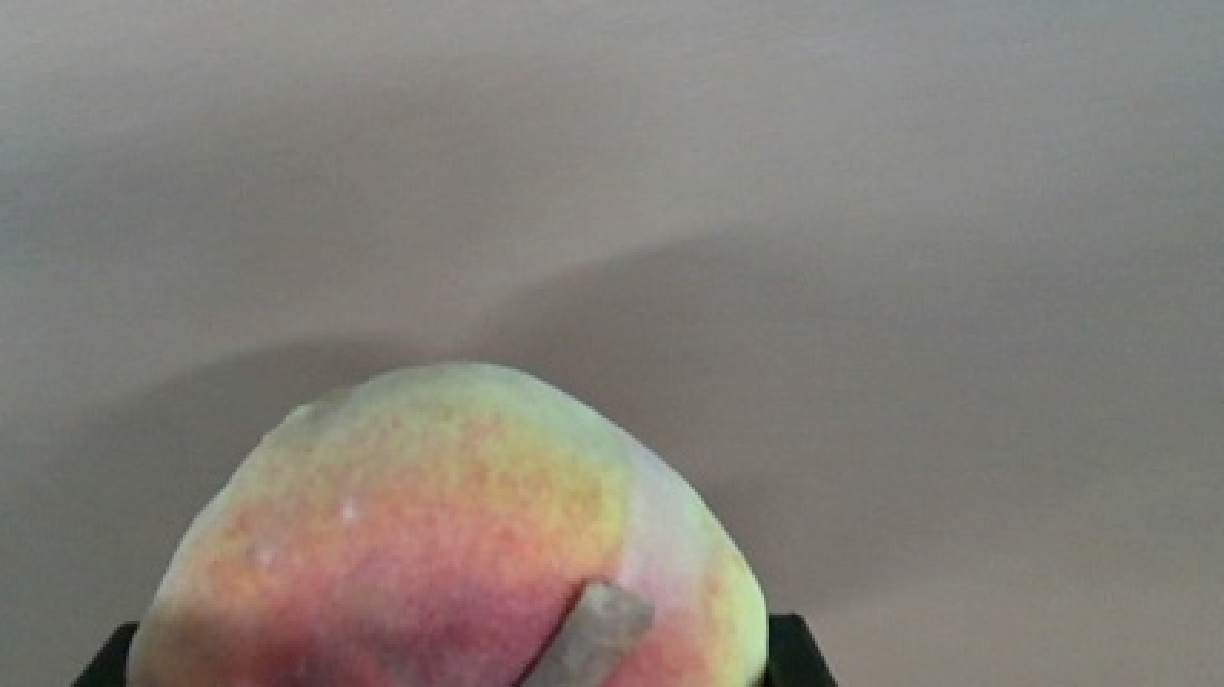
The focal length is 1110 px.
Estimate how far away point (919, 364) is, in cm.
20.5
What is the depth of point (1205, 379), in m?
0.207
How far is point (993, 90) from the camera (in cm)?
19.5
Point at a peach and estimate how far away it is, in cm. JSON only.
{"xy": [373, 585], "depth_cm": 12.2}
